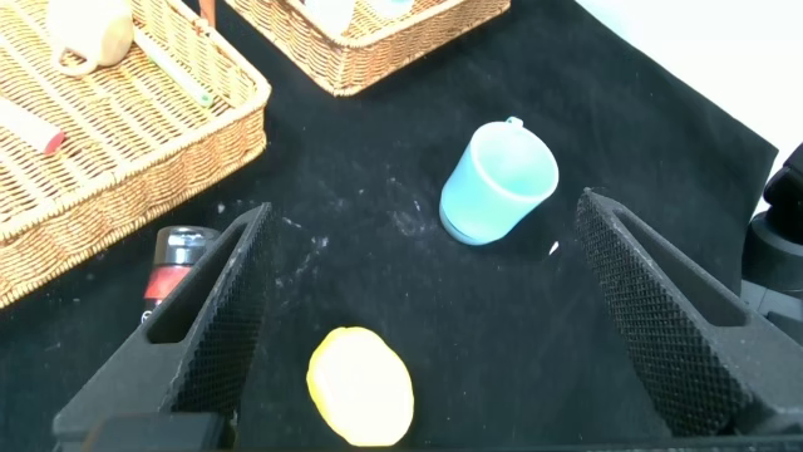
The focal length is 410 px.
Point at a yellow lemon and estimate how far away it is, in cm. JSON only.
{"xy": [358, 377], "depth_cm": 25.2}
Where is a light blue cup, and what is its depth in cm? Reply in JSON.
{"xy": [483, 180], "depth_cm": 31.7}
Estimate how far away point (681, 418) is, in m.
0.083
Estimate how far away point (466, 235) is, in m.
0.378
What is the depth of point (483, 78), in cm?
53.3
